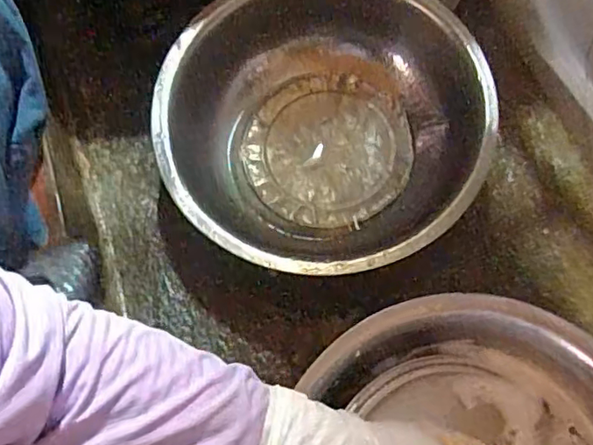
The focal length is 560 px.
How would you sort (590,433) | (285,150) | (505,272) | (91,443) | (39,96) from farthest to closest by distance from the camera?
(285,150)
(505,272)
(590,433)
(39,96)
(91,443)

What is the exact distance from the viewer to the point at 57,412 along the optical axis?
0.343m

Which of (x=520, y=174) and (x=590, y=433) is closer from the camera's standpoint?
(x=590, y=433)

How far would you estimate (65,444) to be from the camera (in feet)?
1.171

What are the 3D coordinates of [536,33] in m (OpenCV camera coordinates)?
(0.328, -0.258, 0.734)

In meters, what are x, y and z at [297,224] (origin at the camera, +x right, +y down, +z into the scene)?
(0.002, 0.002, 0.777)

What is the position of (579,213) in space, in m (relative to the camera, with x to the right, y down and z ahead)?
(0.383, -0.012, 0.733)

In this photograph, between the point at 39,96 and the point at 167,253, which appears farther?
the point at 167,253

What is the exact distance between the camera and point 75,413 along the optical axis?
0.346 m

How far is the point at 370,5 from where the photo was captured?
0.754 meters

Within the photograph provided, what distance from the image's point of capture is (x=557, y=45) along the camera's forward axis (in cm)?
71.3

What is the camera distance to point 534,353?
0.639 metres

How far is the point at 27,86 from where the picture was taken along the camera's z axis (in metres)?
0.382

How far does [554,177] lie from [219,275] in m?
0.480

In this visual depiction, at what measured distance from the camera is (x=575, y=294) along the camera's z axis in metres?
0.703

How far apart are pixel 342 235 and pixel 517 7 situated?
393 millimetres

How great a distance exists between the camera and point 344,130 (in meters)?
0.807

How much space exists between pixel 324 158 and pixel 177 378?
481mm

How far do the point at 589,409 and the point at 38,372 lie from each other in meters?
0.573

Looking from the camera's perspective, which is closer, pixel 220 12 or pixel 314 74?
pixel 220 12

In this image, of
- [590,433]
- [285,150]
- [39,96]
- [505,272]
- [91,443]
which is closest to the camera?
[91,443]

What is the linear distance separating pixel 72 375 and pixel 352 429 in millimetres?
189

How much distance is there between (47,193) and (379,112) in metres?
0.460
